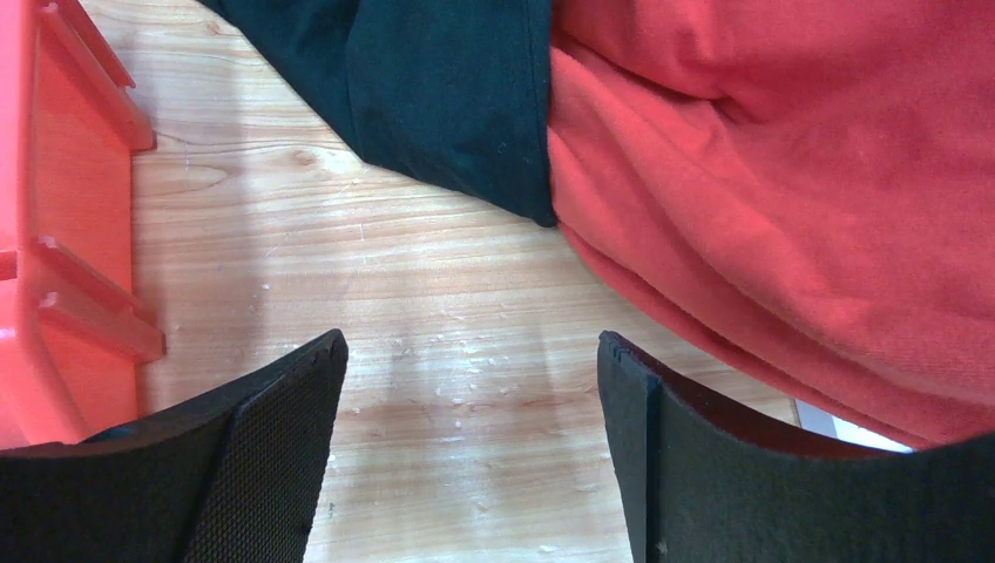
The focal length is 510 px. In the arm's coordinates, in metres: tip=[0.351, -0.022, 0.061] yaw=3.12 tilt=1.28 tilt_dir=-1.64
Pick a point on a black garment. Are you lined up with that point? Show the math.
Black garment: at (419, 73)
Going straight down, the gripper lands at: (457, 380)
Gap right in the image ≈ -0.022 m
Gap up in the image ≈ 0.100 m
Image right, in the arm's axes = (cos(yaw), sin(yaw)) = (cos(3.12), sin(3.12)) = (-1.000, 0.022)
Image up, in the arm's axes = (-sin(yaw), cos(yaw)) = (-0.022, -1.000)
Move = gap right × image right + gap up × image up = -0.022 × (-1.000, 0.022) + 0.100 × (-0.022, -1.000) = (0.020, -0.100) m
Target = tip + move = (0.351, -0.022) + (0.020, -0.100) = (0.371, -0.122) m
Distance to move = √(0.020² + (-0.100)²) = 0.102 m
Lined up (within 0.02 m)? 0.102 ≥ 0.02, so no
